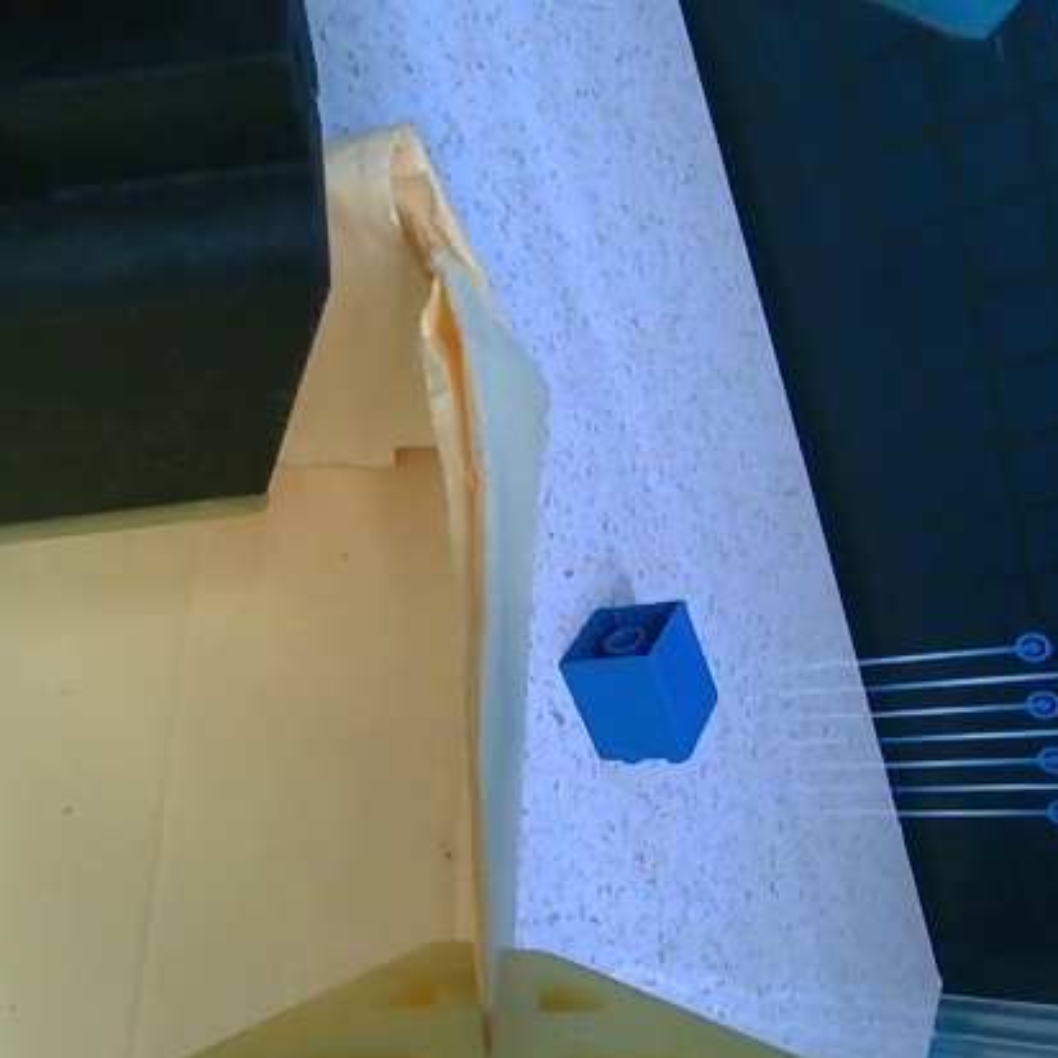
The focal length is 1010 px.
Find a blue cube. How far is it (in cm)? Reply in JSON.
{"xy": [639, 682], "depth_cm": 29.9}
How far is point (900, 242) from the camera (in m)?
0.48
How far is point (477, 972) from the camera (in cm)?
8.5
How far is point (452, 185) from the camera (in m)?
0.29
